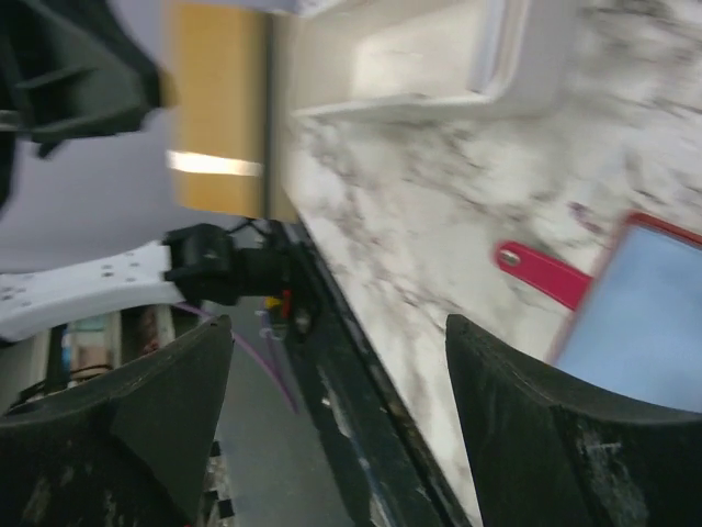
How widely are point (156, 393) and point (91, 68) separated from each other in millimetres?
173

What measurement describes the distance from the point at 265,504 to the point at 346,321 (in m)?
0.36

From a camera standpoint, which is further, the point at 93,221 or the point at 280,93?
the point at 93,221

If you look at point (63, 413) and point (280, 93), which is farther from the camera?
point (280, 93)

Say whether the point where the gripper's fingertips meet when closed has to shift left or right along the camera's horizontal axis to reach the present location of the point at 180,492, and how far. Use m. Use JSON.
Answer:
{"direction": "left", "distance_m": 0.036}

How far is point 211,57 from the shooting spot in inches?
6.29

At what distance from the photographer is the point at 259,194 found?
0.18m

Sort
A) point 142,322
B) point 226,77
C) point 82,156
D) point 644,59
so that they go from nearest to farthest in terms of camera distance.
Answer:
1. point 226,77
2. point 644,59
3. point 82,156
4. point 142,322

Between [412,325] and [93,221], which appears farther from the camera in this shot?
[93,221]

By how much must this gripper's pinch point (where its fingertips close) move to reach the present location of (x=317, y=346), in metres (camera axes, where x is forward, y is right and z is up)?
(0.351, -0.037, -0.073)

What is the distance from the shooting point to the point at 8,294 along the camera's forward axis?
1.492 ft

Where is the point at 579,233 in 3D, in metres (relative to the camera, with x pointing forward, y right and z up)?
(0.239, 0.126, 0.019)

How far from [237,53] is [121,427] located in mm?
136

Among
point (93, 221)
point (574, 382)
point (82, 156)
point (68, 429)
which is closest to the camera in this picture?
point (68, 429)

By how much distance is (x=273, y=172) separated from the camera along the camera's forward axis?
180mm

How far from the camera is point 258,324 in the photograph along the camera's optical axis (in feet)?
2.18

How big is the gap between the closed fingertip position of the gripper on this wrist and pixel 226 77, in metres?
0.10

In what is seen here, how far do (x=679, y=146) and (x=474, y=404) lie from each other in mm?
175

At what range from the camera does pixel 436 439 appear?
0.33 metres

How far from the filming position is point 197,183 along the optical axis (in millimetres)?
177

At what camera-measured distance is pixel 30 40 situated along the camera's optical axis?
204mm

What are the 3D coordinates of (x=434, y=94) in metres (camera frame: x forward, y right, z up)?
(0.337, 0.063, 0.135)

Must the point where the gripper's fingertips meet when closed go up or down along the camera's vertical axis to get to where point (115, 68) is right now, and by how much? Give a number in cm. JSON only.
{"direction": "up", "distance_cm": 10.5}

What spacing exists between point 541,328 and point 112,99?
0.26m

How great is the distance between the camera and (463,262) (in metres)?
0.31

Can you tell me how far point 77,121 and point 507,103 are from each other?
0.22m

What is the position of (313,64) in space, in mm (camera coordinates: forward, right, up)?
(417, -40, 197)
